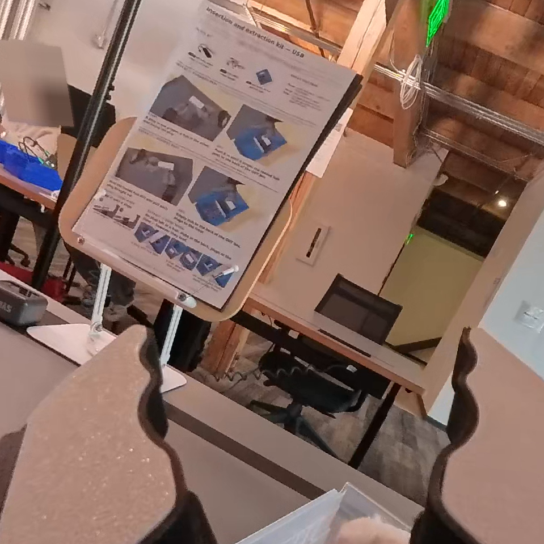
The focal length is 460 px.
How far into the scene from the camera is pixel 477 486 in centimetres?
6.8

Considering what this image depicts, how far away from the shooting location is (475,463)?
0.239 feet

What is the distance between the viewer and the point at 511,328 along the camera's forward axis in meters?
4.426

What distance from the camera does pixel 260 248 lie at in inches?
27.86

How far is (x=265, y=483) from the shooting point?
578 millimetres

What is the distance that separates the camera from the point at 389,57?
4301mm

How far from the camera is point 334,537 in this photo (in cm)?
44.0

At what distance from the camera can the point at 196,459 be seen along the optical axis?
0.571 m

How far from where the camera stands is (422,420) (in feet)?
15.082
